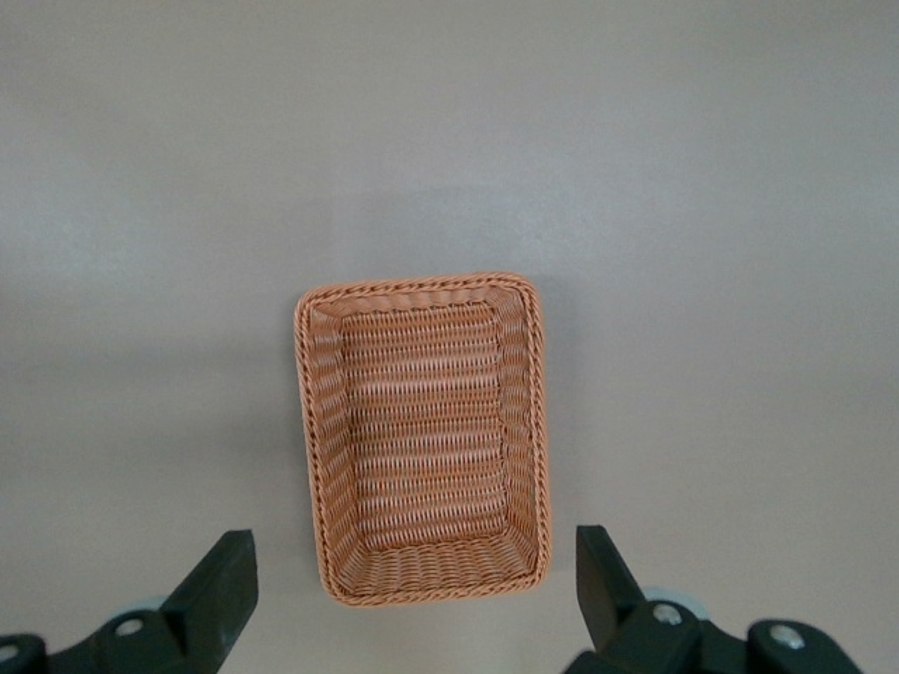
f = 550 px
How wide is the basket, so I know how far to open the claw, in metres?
about 0.244 metres
